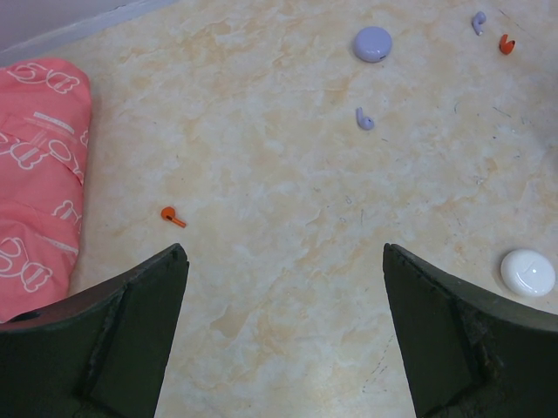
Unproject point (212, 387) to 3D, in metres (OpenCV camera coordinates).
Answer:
(-0.072, 0.179, 0.341)

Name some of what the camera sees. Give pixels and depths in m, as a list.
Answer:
- lilac case (373, 43): 0.440 m
- orange-red earbud (173, 216): 0.395 m

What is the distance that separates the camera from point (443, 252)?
0.371m

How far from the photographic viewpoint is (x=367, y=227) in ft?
1.259

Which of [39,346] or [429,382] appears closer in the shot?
[39,346]

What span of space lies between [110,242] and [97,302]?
345mm

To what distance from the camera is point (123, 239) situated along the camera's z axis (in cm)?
39.4

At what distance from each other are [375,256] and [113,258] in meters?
0.295

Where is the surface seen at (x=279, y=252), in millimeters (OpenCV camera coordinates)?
(-4, 47, 380)

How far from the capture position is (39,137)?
1.181 feet

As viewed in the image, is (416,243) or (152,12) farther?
(152,12)

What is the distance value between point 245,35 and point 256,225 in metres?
0.279

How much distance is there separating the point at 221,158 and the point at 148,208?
105mm

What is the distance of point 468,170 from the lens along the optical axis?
399mm

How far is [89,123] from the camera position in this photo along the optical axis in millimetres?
425

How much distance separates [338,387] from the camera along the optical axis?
1.100 ft

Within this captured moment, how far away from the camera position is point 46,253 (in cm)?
34.4

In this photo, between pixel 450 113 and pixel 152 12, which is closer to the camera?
pixel 450 113
